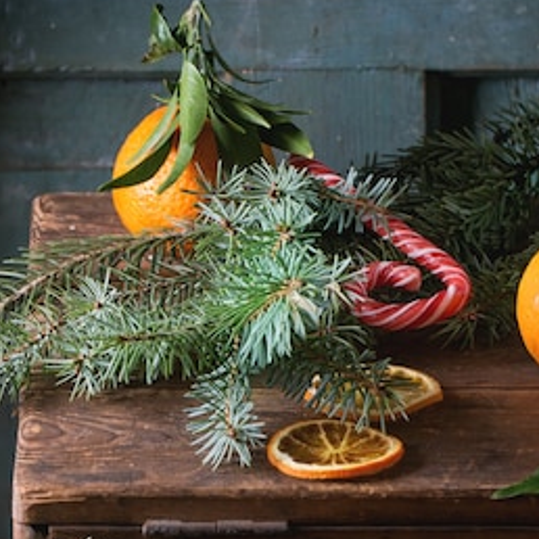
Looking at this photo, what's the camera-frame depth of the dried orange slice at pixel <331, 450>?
113.4 cm

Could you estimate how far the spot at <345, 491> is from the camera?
111.6 cm

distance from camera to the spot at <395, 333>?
123.5 cm

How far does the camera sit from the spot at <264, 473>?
112.8 cm

